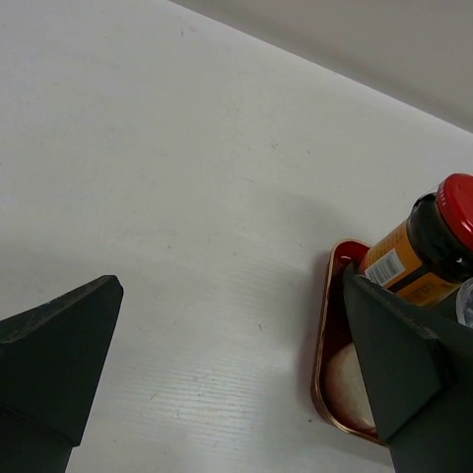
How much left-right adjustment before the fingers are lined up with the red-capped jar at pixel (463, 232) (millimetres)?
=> 132mm right
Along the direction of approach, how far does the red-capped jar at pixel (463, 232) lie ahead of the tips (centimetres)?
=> around 6.2cm
